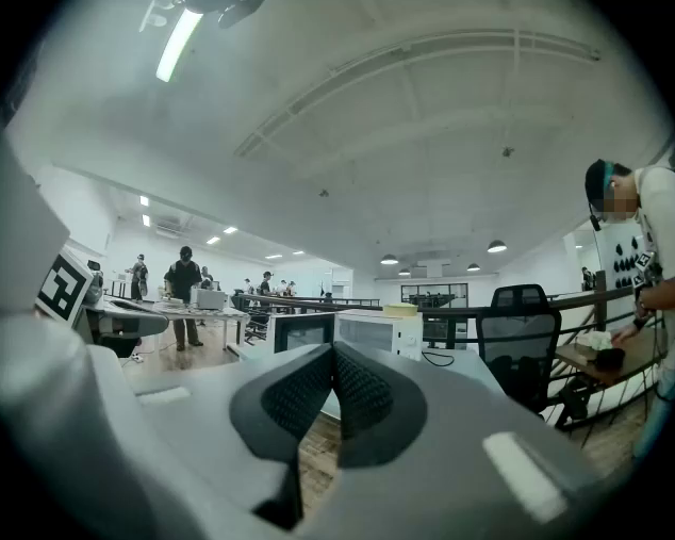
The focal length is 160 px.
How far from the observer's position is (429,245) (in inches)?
199.99

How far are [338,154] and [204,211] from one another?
2463 millimetres

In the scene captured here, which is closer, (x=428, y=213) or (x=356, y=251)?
(x=428, y=213)

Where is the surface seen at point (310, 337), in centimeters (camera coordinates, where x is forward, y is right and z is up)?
(71.1, -12.4, -30.9)

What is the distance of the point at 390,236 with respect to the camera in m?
4.993

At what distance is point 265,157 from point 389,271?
18.742 feet

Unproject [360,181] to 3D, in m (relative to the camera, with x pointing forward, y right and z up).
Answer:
(3.097, 0.483, 1.836)

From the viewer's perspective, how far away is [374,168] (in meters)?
2.760

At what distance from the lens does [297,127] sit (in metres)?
2.028

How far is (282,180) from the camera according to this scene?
9.968ft

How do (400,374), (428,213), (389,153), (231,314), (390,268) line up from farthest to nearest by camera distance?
(390,268) → (428,213) → (389,153) → (231,314) → (400,374)

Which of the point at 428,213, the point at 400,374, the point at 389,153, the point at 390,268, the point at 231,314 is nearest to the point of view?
the point at 400,374

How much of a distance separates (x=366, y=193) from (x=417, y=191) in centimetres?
112.5

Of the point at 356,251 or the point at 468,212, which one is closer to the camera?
the point at 468,212

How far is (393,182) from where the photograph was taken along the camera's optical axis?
3.001 metres

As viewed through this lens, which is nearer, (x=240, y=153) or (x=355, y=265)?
(x=240, y=153)

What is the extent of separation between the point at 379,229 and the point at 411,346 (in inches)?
174.16

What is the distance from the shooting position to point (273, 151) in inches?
94.35

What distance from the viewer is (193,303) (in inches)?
71.49

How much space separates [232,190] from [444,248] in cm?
619.3

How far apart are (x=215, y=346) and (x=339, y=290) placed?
14.291ft

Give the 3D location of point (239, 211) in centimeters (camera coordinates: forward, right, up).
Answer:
(250.4, -174.4, 103.2)

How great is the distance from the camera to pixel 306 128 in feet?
6.737
